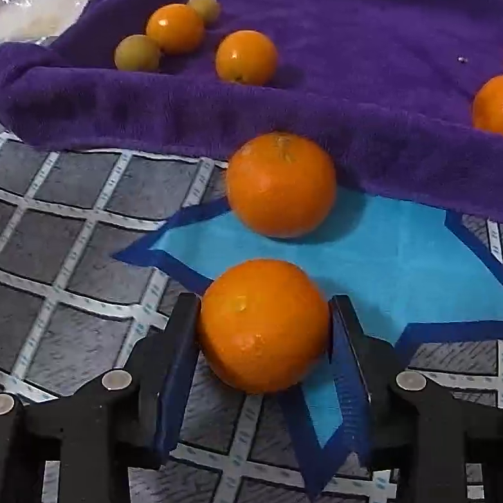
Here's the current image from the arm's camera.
Between the orange and the purple towel, the one that lies farther from the camera is the purple towel.
The width across the orange works out to 3.5 cm.
